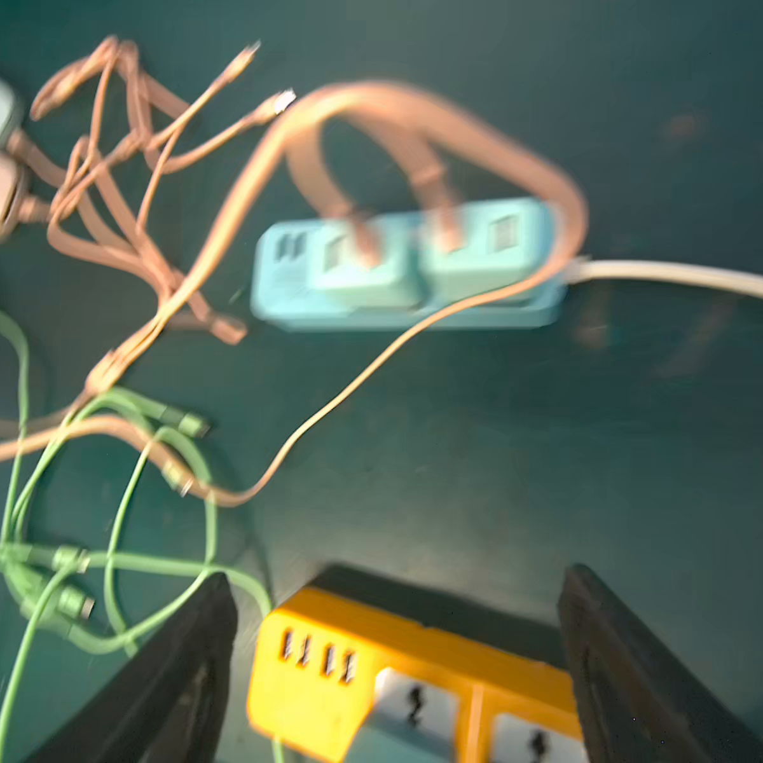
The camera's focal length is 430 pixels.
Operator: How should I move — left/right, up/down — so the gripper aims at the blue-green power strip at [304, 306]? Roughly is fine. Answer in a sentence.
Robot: Move the gripper 5 centimetres left and 1 centimetre up.
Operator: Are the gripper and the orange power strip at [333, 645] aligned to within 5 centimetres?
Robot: nope
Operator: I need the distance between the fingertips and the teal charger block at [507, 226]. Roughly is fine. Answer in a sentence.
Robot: I estimate 12 centimetres.
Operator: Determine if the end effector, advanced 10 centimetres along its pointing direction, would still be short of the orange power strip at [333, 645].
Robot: nope
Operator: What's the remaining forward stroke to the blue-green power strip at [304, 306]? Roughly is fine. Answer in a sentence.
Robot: The blue-green power strip at [304, 306] is 16 centimetres ahead.
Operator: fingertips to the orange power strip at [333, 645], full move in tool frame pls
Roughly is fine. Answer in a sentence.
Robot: The hand-frame displacement from the fingertips to the orange power strip at [333, 645] is 3 centimetres left, 11 centimetres down and 6 centimetres forward.
